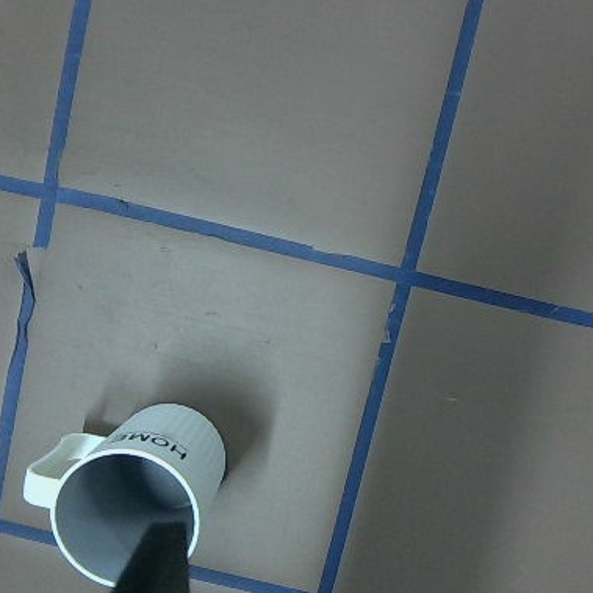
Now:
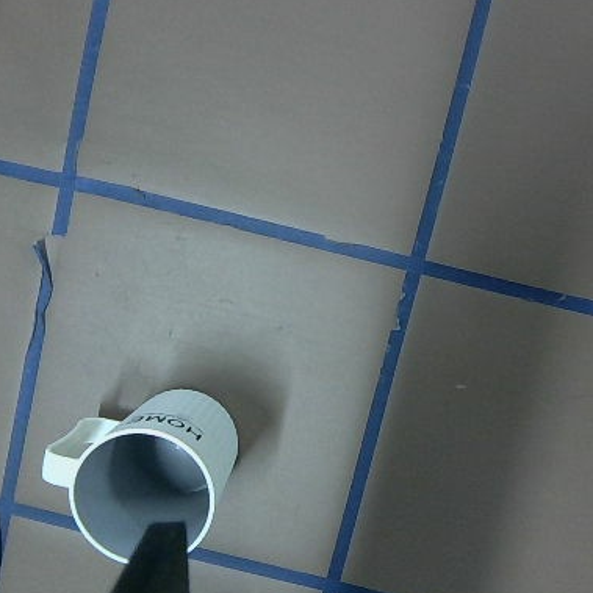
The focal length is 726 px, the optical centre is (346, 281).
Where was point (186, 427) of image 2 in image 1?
[171, 446]
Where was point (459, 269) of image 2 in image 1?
[450, 280]
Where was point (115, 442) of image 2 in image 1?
[97, 462]
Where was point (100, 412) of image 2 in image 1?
[85, 427]
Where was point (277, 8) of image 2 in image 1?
[262, 14]
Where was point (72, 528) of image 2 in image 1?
[56, 548]
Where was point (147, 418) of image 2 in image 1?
[131, 437]
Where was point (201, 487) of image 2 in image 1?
[186, 504]
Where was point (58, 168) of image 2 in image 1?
[39, 178]
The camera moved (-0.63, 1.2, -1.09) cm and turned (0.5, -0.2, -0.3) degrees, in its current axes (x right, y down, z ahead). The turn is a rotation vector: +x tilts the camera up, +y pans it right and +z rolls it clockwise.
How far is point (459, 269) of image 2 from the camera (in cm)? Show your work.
Match in image 1: (450, 280)
Lens distortion: small
Corrected for the turn = (450, 280) rotated by (-0.5, 0.2, 0.3) degrees = (453, 287)
Disparity in y = 287 - 269 = 18 px
Pixels from centre = 287 - 281 = 6 px
Depth = (focal length * move down - pixels from centre * move ahead) / disparity = (726 * 1.2 - 6 * (-1.09)) / 18 = (871.2 - (-6.54)) / 18 = 877.74 / 18 = 48.8 cm
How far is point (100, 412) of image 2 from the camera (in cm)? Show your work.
Match in image 1: (85, 427)
Lens distortion: small
Corrected for the turn = (85, 427) rotated by (-0.5, 0.2, 0.3) degrees = (87, 432)
Disparity in y = 432 - 412 = 20 px
Pixels from centre = 432 - 281 = 151 px
Depth = (focal length * move down - pixels from centre * move ahead) / disparity = (726 * 1.2 - 151 * (-1.09)) / 20 = (871.2 - (-164.59)) / 20 = 1035.79 / 20 = 51.8 cm
